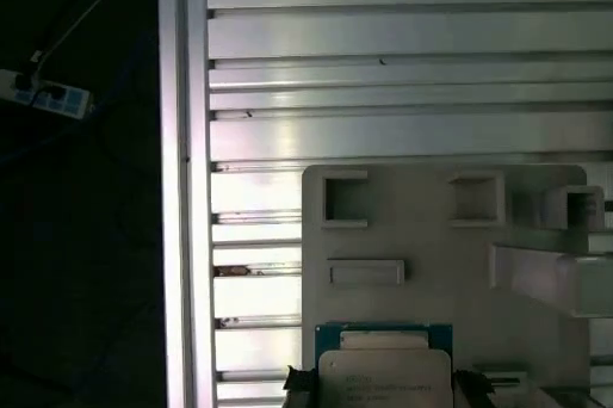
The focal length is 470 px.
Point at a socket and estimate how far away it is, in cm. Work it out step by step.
Location: (75, 104)
Endpoints: (39, 109), (47, 80)
Apparent span = sqrt((47 - 39)^2 + (109 - 80)^2) = 30 px
Actual span: about 7.4 cm
Depth = focal length * actual span / apparent span = 470 * 7.4 / 30 = 115.9 cm
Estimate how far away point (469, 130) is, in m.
0.366
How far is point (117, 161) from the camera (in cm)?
117.4
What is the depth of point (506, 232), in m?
0.357
